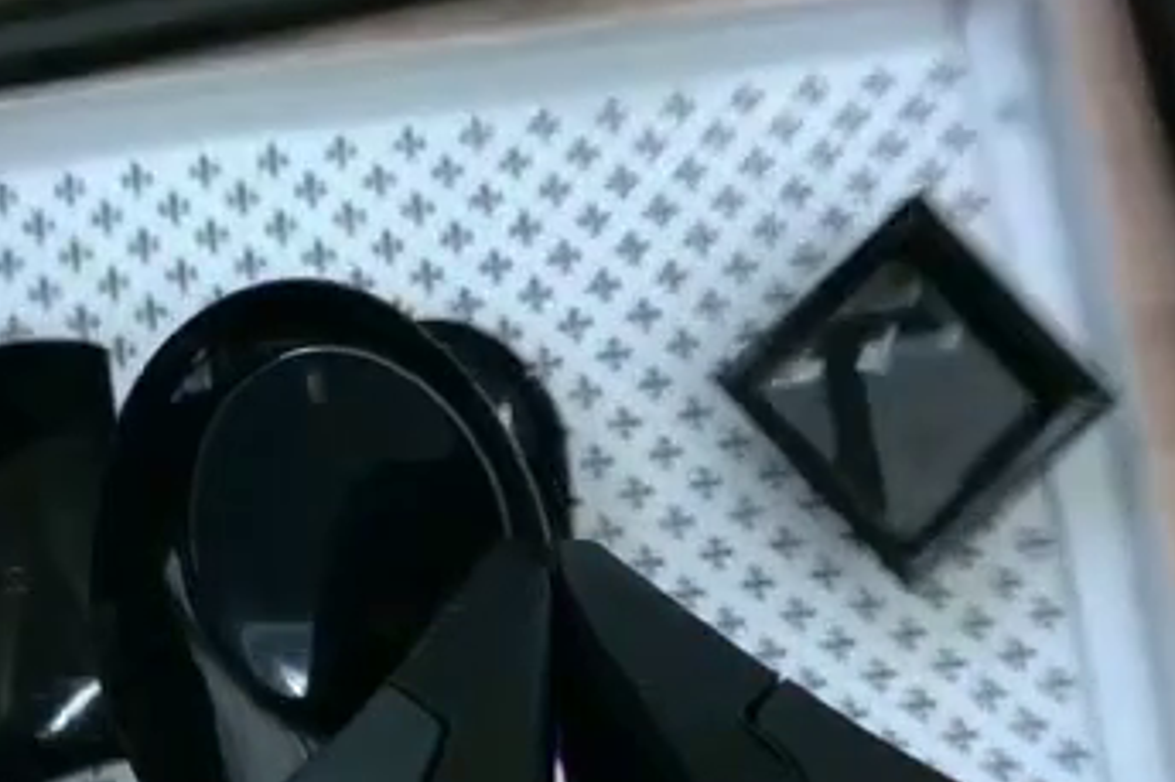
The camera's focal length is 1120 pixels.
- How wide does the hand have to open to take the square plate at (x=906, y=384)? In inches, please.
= 2.4
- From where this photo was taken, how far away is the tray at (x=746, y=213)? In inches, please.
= 10.3
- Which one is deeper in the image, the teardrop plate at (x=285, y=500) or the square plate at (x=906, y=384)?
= square plate
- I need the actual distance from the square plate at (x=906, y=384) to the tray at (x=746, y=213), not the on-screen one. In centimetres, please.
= 5.4
